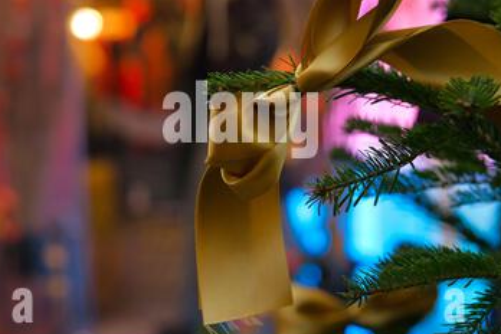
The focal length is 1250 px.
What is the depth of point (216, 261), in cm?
62.5
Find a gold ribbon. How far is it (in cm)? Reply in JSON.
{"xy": [323, 66], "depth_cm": 59.9}
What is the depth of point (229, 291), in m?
0.615
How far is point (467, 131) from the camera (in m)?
0.569
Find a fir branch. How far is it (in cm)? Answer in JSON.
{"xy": [363, 176], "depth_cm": 58.3}
